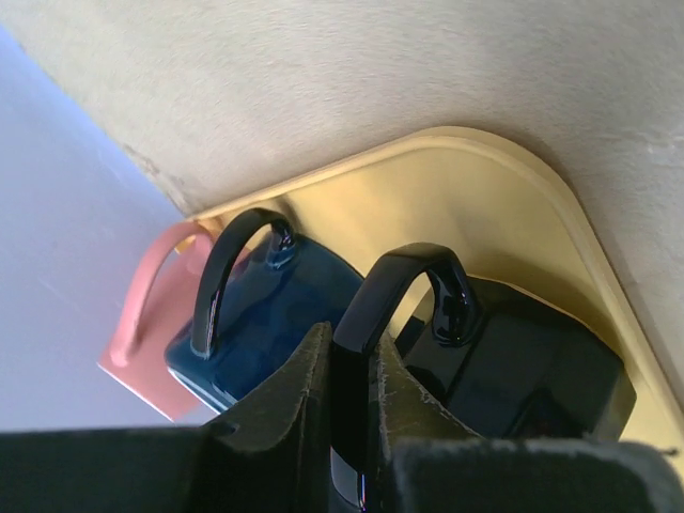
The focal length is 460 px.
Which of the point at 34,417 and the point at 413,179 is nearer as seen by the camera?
the point at 413,179

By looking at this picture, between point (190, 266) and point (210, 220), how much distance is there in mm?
29

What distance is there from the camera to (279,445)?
2.43 inches

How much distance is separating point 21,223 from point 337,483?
0.968 feet

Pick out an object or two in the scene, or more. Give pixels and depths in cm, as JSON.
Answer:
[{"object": "dark blue mug", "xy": [261, 321], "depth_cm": 20.9}, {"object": "glossy black ceramic mug", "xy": [528, 374], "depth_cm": 13.7}, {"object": "yellow plastic tray", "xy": [517, 192], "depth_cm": 13.2}]

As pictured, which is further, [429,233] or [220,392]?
[220,392]

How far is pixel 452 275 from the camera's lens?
0.434ft

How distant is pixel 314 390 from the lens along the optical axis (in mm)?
95

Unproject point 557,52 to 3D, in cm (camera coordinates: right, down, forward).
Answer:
(4.8, -4.6, 9.9)

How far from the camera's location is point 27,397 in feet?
1.031

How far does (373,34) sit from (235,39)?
0.060 metres

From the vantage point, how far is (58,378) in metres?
0.324

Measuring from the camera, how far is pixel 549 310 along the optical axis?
0.146 meters

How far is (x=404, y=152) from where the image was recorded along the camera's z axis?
145 millimetres

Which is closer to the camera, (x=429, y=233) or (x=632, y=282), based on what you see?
(x=632, y=282)

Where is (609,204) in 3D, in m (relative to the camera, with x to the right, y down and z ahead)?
(0.073, -0.014, 0.118)

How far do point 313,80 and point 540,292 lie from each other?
0.350 feet

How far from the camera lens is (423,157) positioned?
14.6 cm
